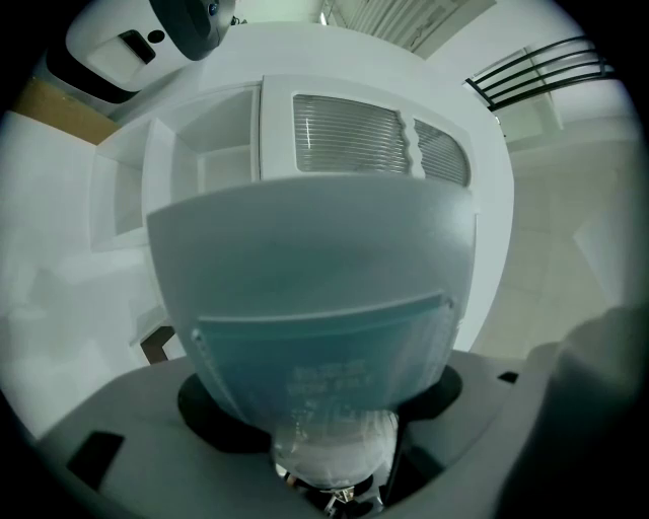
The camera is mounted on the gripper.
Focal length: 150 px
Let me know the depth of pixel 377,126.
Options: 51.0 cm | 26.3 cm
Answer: 26.3 cm
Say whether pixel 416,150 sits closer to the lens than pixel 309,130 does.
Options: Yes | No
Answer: No
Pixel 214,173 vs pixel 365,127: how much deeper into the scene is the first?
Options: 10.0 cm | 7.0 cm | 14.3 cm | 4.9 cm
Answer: 14.3 cm
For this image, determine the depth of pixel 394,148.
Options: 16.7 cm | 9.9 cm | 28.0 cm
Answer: 28.0 cm
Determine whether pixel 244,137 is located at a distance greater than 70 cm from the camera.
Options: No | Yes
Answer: No
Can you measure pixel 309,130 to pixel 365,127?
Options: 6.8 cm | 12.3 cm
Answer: 12.3 cm
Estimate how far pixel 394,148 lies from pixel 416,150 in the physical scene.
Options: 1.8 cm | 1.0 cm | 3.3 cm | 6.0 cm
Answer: 6.0 cm
